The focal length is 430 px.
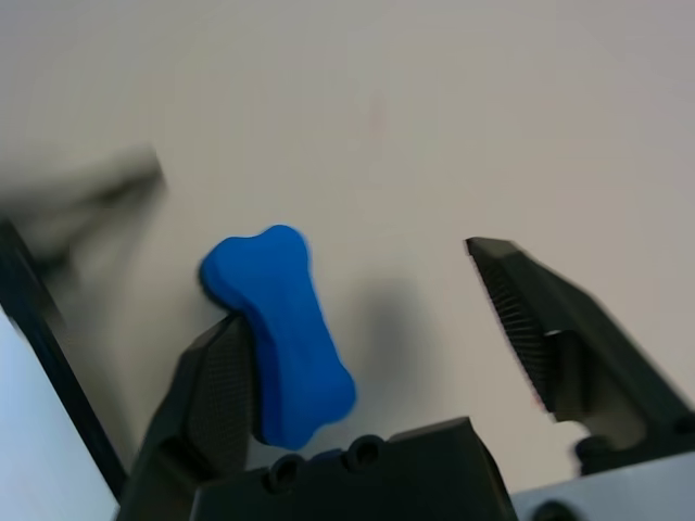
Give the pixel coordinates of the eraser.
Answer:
(280,332)

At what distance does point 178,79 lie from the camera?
0.602ft

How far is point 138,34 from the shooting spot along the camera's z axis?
0.182 meters

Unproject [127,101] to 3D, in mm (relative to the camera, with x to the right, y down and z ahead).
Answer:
(-90, -67, 178)

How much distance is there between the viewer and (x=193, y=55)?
18.6cm

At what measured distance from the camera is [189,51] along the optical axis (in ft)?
0.610

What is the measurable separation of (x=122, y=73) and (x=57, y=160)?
0.045 meters

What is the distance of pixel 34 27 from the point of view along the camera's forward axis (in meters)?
0.173

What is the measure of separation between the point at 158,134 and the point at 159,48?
38 millimetres

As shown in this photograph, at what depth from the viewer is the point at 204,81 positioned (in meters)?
0.186

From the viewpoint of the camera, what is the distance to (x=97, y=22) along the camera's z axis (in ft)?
0.585

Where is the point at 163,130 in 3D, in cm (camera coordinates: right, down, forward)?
(-7.6, -5.5, 18.0)

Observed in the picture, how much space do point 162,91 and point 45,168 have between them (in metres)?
0.056

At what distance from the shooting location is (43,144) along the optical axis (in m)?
0.169
